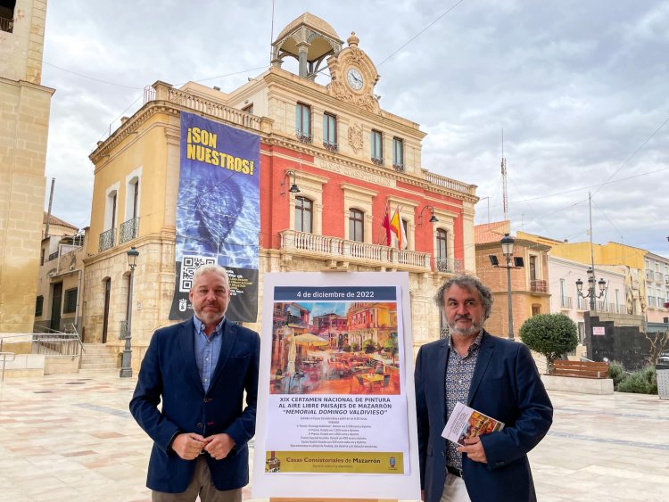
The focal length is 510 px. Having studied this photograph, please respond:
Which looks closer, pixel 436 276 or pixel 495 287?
pixel 436 276

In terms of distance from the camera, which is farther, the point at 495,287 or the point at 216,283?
the point at 495,287

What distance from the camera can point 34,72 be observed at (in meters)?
17.0

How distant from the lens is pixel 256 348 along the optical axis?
8.46 ft

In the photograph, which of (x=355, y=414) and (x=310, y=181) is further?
(x=310, y=181)

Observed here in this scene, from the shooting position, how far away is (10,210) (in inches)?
640

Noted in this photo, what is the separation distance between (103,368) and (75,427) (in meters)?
10.8

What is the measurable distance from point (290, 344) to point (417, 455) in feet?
2.44

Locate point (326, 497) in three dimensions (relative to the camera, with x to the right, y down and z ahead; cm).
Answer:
(-3, 106, 219)

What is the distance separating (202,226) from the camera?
16.5 meters

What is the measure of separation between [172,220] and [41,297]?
13263mm

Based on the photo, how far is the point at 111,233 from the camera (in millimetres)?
19453

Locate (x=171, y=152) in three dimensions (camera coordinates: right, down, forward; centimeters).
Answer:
(-538, -324, 1680)

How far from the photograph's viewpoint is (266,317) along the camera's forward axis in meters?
2.39

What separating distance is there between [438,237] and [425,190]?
97.6 inches

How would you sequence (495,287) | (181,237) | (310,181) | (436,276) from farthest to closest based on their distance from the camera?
(495,287), (436,276), (310,181), (181,237)

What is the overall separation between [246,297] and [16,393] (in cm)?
752

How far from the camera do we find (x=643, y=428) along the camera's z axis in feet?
25.3

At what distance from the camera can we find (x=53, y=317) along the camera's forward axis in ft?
78.4

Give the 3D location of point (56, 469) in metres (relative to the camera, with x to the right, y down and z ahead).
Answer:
(-2.70, 2.12, 4.93)

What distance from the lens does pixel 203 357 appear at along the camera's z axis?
2.48 m

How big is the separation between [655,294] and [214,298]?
5263 cm

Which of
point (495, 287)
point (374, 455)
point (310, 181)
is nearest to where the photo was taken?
point (374, 455)
